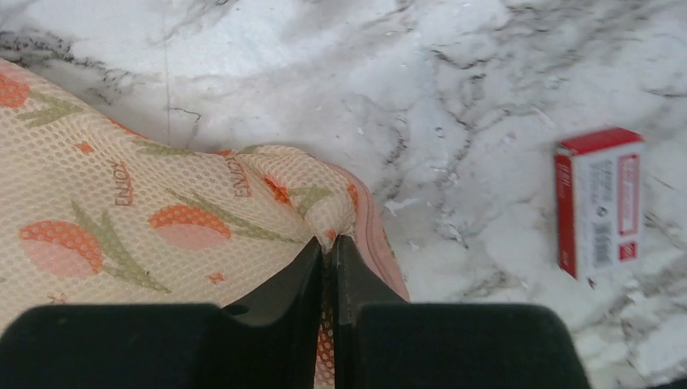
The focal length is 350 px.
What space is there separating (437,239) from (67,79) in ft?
0.654

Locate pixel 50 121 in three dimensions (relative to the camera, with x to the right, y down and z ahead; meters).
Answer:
(-0.131, -0.034, 0.153)

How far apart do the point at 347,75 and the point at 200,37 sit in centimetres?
7.0

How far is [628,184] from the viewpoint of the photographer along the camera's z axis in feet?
0.570

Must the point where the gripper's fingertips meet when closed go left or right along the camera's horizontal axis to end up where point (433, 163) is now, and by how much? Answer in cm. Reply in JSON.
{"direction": "right", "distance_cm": 5.3}

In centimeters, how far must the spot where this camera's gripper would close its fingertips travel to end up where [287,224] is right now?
2.0

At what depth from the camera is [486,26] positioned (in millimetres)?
165

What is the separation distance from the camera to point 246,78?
0.545 ft

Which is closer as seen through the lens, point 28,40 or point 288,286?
point 288,286

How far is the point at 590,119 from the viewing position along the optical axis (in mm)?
180

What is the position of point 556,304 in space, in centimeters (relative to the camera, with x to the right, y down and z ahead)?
(12.7, 6.4, 21.1)

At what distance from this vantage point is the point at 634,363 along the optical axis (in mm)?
227

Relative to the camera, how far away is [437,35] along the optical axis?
16.5 cm

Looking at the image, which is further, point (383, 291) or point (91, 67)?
point (91, 67)

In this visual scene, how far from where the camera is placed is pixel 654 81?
0.177 meters

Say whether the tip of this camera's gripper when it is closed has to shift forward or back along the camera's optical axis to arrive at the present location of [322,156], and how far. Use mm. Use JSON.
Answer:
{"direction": "forward", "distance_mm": 30}

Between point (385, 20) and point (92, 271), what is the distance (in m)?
0.183

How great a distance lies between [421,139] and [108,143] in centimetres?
14.7

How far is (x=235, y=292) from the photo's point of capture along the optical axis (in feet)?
0.537

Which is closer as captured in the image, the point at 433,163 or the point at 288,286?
the point at 288,286

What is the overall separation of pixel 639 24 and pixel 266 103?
0.185 meters

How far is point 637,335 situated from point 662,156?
115 millimetres

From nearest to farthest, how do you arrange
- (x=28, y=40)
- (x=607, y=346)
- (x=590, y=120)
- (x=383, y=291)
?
(x=383, y=291) → (x=28, y=40) → (x=590, y=120) → (x=607, y=346)

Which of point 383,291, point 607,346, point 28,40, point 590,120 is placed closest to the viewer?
point 383,291

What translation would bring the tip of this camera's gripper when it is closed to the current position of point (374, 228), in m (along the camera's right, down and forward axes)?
(0.019, -0.006, 0.002)

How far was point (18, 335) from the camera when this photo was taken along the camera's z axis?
0.031 meters

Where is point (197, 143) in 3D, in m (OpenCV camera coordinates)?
(-0.074, -0.027, 0.173)
